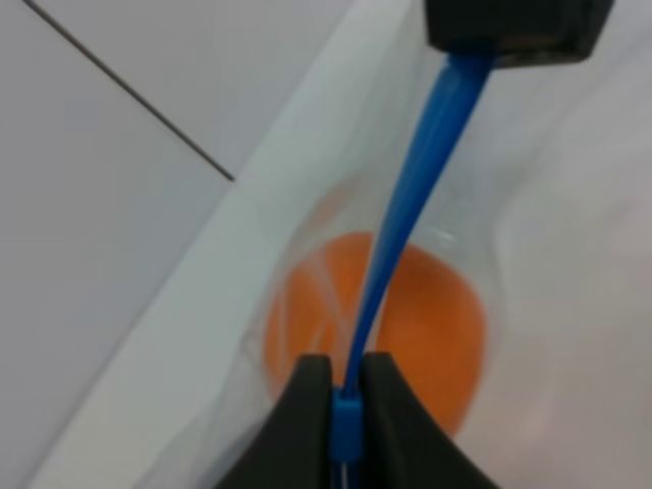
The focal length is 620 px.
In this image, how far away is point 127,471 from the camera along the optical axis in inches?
18.00

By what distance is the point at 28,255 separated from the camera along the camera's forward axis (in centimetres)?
48.6

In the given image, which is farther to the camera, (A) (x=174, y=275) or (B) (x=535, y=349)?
(A) (x=174, y=275)

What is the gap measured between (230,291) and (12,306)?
0.167 m

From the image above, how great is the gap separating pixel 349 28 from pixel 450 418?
0.486 m

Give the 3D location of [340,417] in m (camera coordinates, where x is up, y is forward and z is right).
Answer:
(-0.029, 0.108, 0.002)

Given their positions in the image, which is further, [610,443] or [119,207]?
[119,207]

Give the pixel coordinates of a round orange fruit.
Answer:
[428,326]

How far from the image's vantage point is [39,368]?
50.9 cm

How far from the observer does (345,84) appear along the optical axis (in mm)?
600

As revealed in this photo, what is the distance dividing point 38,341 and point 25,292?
43 mm

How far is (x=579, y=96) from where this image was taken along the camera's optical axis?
0.405 metres

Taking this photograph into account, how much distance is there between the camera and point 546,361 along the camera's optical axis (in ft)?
0.993

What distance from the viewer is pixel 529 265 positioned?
0.347m

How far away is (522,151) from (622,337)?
16.4cm

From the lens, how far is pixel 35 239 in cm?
48.7

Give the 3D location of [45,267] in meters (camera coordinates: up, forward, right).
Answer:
(-0.015, 0.497, -0.228)

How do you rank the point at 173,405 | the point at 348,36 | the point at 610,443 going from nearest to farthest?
the point at 610,443 < the point at 173,405 < the point at 348,36
